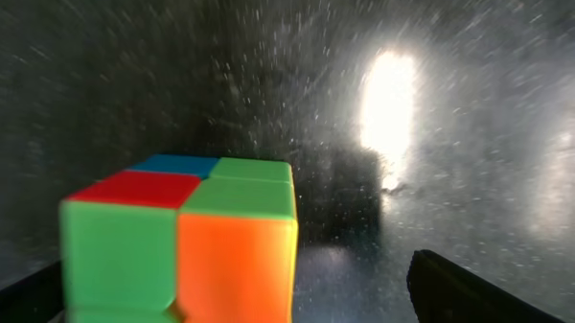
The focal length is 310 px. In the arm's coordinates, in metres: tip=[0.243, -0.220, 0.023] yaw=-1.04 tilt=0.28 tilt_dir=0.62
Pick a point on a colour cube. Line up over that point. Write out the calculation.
Colour cube: pixel (187, 246)
Where the gripper would land: (267, 249)
Gap right in the picture ≈ -0.016 m
Gap up in the picture ≈ 0.018 m
Picture right, in the arm's axes = (cos(yaw), sin(yaw)) = (cos(-1.04), sin(-1.04)) = (0.506, -0.862)
Picture up, in the arm's axes = (-sin(yaw), cos(yaw)) = (0.862, 0.506)
Move = gap right × picture right + gap up × picture up = -0.016 × (0.506, -0.862) + 0.018 × (0.862, 0.506) = (0.007, 0.023) m
New position = tip + move = (0.243, -0.220) + (0.007, 0.023) = (0.250, -0.197) m
Length of the move = √(0.007² + 0.023²) = 0.024 m
Already lined up (within 0.02 m)? 0.024 ≥ 0.02, so no
